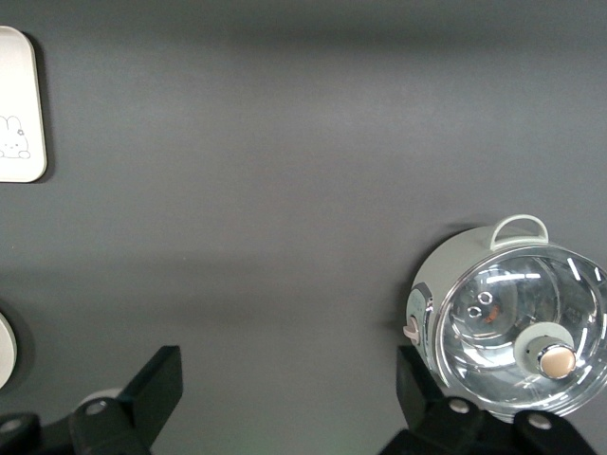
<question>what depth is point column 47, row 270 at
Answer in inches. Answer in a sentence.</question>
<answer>Point column 47, row 270 is at a depth of 23.4 inches.</answer>
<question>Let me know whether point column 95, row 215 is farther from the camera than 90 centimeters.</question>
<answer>no</answer>
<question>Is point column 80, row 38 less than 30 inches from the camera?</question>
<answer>yes</answer>
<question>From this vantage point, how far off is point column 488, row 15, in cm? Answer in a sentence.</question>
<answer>Along the camera's viewing axis, point column 488, row 15 is 51.3 centimeters out.</answer>
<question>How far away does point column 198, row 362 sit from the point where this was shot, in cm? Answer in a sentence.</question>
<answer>Point column 198, row 362 is at a depth of 62.0 centimeters.</answer>
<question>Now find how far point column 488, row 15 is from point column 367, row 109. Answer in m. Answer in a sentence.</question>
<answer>The distance of point column 367, row 109 from point column 488, row 15 is about 0.211 meters.</answer>
